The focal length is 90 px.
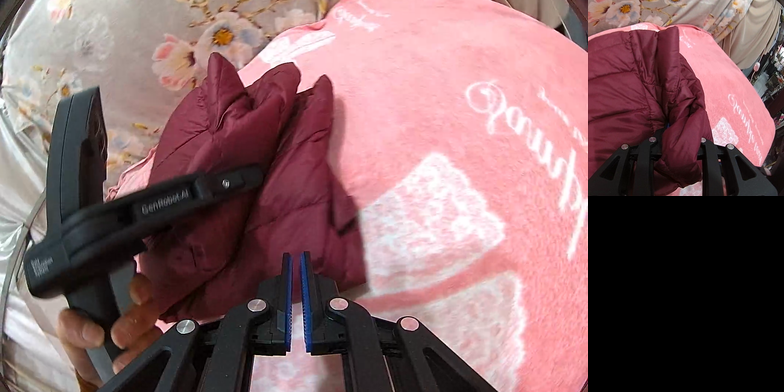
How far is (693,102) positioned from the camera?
0.412ft

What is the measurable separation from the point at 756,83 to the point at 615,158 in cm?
327.0

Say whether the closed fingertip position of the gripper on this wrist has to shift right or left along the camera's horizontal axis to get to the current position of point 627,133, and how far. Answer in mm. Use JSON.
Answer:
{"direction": "left", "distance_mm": 73}

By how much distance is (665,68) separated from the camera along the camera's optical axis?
13.2cm

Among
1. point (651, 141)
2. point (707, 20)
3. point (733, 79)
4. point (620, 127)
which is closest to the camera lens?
point (651, 141)

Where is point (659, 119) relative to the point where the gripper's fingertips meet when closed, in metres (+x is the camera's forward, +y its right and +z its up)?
(0.011, -0.030, 0.000)

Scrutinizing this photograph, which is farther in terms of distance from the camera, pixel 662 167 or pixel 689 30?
pixel 689 30

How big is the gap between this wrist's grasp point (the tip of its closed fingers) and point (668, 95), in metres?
0.04

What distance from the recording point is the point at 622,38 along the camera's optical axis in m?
0.13

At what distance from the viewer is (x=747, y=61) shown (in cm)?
76.4

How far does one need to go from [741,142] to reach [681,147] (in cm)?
24.3

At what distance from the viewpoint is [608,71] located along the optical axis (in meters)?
0.13

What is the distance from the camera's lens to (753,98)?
377mm

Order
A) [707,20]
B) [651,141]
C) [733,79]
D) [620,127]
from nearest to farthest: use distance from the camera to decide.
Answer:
[651,141], [620,127], [733,79], [707,20]

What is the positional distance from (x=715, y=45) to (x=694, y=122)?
649 millimetres

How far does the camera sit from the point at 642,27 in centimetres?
38.7

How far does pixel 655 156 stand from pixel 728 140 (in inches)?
8.13

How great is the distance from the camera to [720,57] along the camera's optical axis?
0.49 metres

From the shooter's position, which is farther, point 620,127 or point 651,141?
point 620,127

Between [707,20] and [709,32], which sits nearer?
[707,20]

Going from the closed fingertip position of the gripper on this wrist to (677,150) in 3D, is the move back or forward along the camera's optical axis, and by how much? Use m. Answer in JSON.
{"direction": "back", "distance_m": 0.067}

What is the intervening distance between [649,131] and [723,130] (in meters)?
0.18

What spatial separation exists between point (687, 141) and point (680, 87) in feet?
0.26

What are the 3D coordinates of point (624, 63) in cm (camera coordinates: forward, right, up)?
(14.2, -11.7, 6.7)

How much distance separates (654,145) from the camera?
69 millimetres

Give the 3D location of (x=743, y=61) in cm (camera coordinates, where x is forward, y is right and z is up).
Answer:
(77.4, 60.5, 37.5)

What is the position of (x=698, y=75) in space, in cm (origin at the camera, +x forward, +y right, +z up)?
(30.3, 4.4, 7.5)
